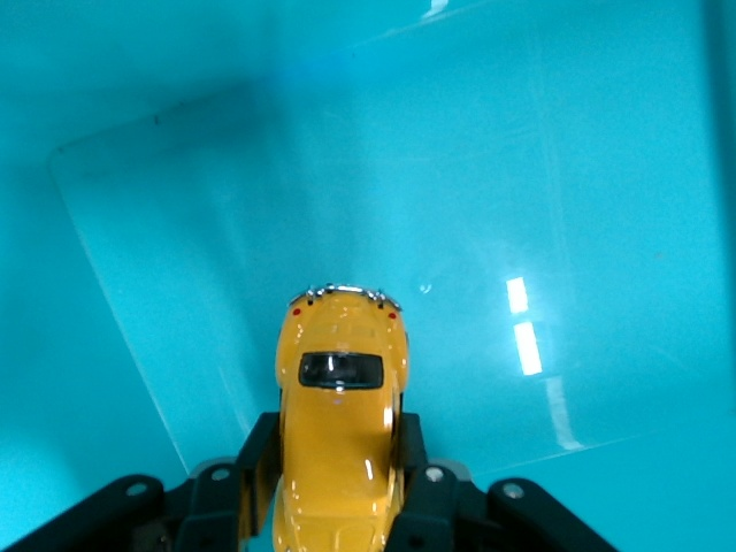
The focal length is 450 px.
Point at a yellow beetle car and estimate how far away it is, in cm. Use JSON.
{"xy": [343, 344], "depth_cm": 13.9}
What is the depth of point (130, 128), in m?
0.199
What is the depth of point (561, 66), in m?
0.190
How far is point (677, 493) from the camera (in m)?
0.192
